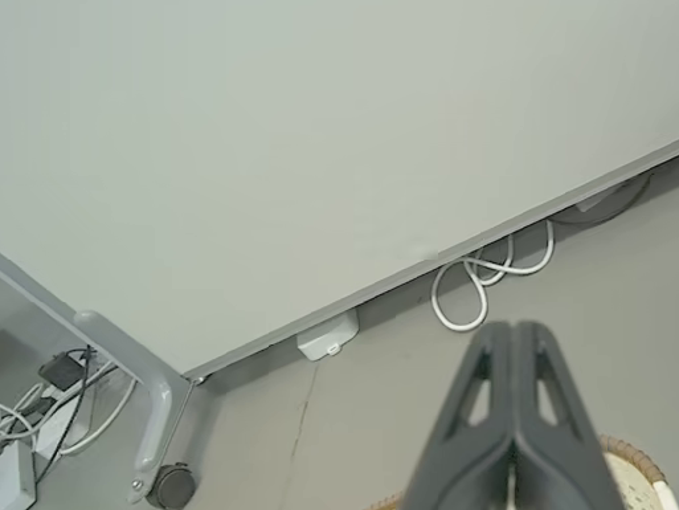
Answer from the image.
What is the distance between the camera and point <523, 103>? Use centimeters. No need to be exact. 73 cm
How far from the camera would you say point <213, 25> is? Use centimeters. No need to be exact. 73 cm
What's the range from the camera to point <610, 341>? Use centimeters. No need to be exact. 68 cm
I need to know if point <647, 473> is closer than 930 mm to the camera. yes
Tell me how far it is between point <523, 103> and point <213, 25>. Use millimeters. 333 mm
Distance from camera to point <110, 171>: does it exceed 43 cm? yes
